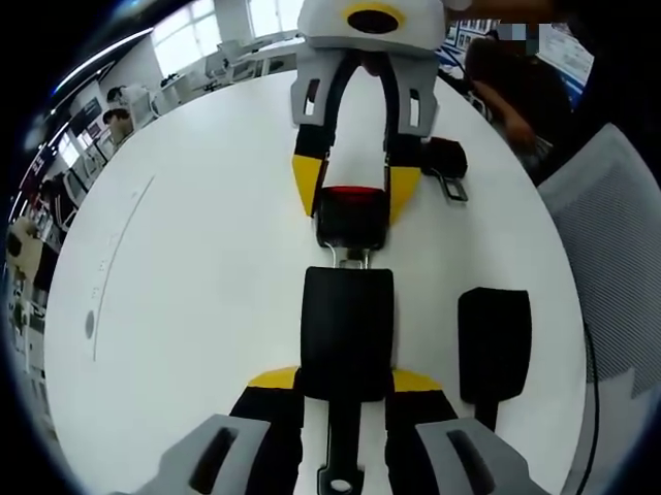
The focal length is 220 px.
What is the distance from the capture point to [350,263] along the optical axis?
15.4cm

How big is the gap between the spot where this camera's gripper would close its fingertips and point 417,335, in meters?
0.053

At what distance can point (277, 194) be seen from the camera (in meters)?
0.191

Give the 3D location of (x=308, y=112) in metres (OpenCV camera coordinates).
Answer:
(-0.022, -0.105, 0.125)

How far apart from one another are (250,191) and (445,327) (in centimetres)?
20.8

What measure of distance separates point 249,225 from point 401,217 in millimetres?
130

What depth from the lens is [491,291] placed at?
0.112 meters

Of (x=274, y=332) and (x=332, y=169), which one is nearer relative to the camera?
(x=274, y=332)

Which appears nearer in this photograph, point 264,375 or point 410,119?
point 264,375

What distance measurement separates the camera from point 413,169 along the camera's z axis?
137 mm

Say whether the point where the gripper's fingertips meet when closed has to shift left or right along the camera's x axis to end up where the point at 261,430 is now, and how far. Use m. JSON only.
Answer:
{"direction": "left", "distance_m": 0.029}

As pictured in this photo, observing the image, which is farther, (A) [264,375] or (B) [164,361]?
(B) [164,361]

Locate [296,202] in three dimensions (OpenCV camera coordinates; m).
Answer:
(-0.038, -0.054, 0.185)

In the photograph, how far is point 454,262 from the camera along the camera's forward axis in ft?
0.509

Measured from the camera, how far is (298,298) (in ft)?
0.487

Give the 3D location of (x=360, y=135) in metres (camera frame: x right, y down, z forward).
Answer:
(0.025, -0.153, 0.228)

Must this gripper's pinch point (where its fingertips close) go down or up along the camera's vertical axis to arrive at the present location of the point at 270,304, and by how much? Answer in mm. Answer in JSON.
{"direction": "up", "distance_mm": 29}

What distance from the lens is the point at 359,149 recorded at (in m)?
0.216

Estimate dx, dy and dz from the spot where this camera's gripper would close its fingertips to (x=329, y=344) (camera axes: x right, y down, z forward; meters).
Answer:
(-0.008, -0.020, -0.017)

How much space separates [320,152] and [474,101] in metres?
1.047

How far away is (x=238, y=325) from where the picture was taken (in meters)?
0.141

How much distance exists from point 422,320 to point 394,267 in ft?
0.142

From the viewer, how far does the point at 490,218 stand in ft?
0.566

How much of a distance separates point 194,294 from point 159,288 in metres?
0.051

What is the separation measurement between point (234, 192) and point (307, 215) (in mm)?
92

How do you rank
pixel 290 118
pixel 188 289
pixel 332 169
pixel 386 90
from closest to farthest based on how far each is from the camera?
pixel 386 90 < pixel 188 289 < pixel 332 169 < pixel 290 118

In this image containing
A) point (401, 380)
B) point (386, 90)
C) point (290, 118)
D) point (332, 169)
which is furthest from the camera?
point (290, 118)
